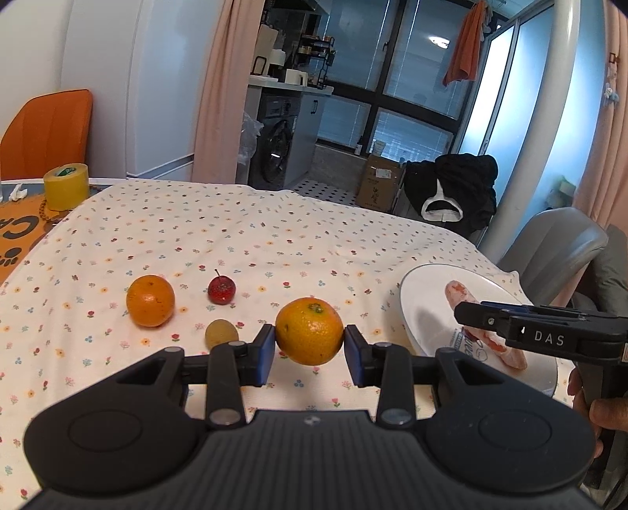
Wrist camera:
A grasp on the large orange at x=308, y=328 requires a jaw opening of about 3.5 centimetres.
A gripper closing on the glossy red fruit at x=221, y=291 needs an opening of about 2.4 centimetres.
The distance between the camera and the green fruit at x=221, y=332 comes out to 20.4 centimetres.
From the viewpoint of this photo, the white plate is 27.9 centimetres away.
